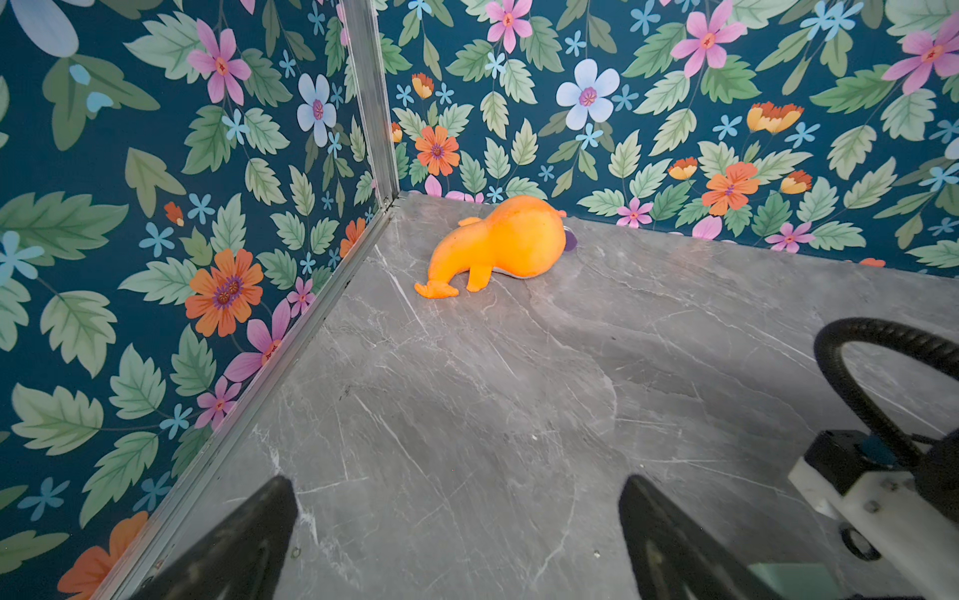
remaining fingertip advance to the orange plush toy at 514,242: 376 millimeters
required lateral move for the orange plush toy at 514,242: right
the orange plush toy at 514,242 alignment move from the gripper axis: 68 millimeters right and 51 millimeters down
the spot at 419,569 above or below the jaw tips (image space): below
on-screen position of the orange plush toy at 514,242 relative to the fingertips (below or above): above
